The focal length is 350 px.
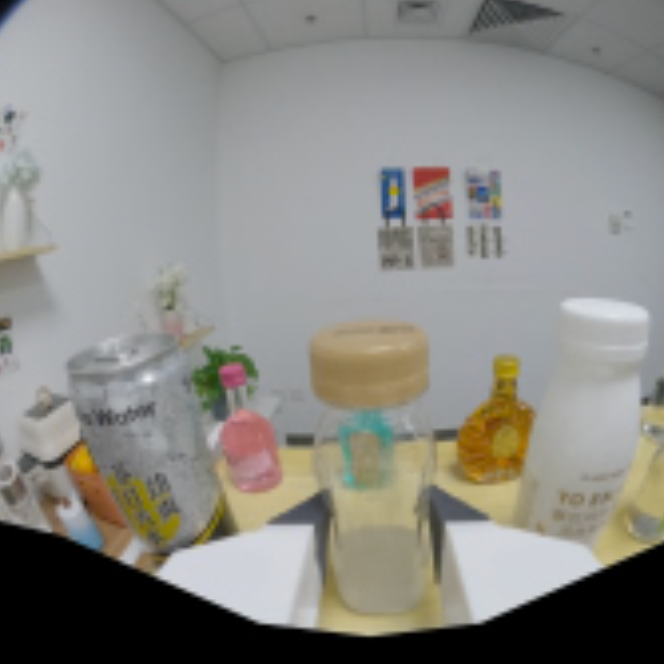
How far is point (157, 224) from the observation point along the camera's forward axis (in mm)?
1328

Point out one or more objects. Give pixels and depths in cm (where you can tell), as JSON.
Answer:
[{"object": "small pink bottle", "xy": [248, 443], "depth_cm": 23.6}, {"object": "clear glass jar", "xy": [371, 475]}, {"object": "tall white bottle", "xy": [586, 423], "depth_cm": 9.7}, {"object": "silver can", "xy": [141, 443], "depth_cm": 10.8}, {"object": "green plant", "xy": [220, 371]}, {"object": "pale yellow table", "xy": [502, 498], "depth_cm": 20.5}]

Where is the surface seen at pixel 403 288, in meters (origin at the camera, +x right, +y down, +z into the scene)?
(0.394, -0.243, 1.891)

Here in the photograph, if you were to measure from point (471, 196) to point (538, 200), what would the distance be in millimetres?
428

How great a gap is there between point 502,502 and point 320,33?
228.7 centimetres

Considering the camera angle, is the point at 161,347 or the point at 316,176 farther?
the point at 316,176

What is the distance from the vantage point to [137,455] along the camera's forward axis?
10.7 cm

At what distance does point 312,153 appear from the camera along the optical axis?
1767 millimetres

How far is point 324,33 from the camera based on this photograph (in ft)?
4.83

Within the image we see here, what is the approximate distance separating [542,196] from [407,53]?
3.919 feet

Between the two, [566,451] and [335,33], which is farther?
[335,33]

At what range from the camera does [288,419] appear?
217.5 cm

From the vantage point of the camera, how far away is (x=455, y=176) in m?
1.70

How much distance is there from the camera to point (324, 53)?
159.5 centimetres

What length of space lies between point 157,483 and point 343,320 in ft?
6.16

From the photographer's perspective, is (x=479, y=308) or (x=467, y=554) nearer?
(x=467, y=554)

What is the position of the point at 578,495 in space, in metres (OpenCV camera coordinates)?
(0.094, 0.065, 0.099)

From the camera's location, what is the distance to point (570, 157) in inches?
60.63
